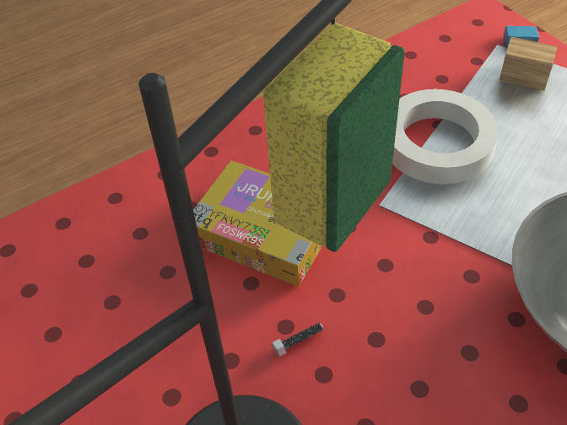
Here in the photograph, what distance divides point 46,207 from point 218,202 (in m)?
0.175

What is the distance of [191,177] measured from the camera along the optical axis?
2.300ft

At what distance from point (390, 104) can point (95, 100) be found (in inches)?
62.96

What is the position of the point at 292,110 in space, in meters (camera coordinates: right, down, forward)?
(0.004, -0.043, 0.297)

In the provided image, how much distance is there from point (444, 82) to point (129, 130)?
3.662 feet

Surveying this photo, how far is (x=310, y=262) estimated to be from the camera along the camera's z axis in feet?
2.031

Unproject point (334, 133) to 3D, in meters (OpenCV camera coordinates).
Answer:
(0.021, -0.033, 0.291)

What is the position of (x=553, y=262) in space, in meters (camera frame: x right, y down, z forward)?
(0.236, 0.044, 0.603)

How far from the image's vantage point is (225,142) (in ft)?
2.398

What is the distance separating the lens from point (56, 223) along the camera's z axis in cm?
66.9

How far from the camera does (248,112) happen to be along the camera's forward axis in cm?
76.0

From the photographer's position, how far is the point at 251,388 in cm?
55.3

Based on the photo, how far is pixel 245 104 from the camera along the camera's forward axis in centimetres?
28.3

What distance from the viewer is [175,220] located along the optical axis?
0.288 metres

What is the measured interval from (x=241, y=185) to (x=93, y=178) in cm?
16.2

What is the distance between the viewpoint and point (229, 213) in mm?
626
